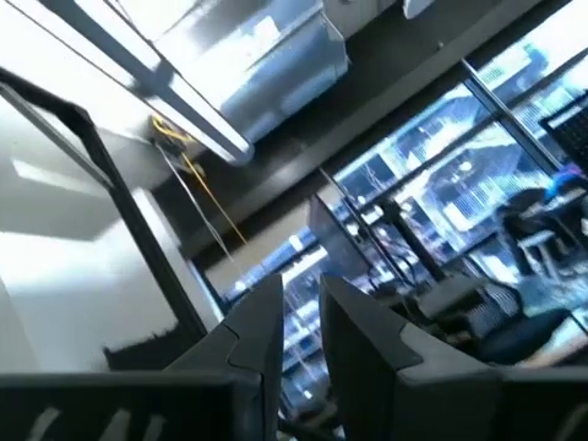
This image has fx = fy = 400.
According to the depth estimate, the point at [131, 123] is 11 feet from the camera.
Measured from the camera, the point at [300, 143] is 14 feet away.
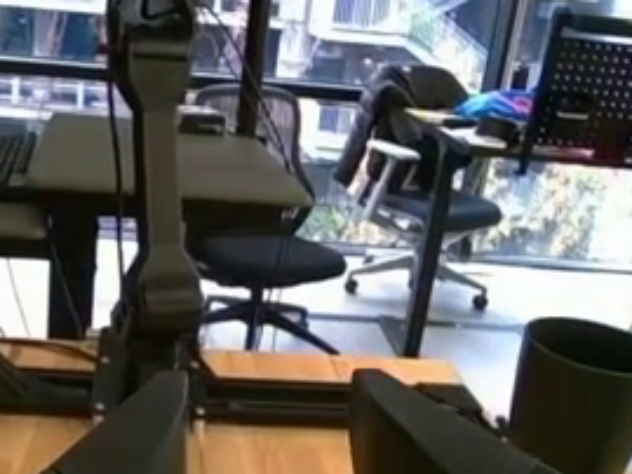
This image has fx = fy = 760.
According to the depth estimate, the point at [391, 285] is 13 feet from the camera.
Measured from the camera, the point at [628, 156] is 9 feet away.
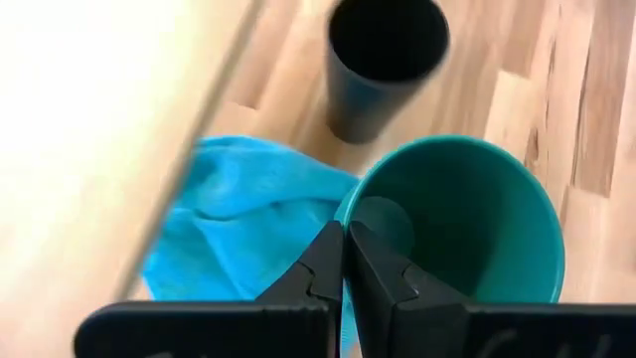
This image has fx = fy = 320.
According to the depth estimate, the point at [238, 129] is 1 foot from the camera.
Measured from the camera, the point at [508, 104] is 1 foot away.
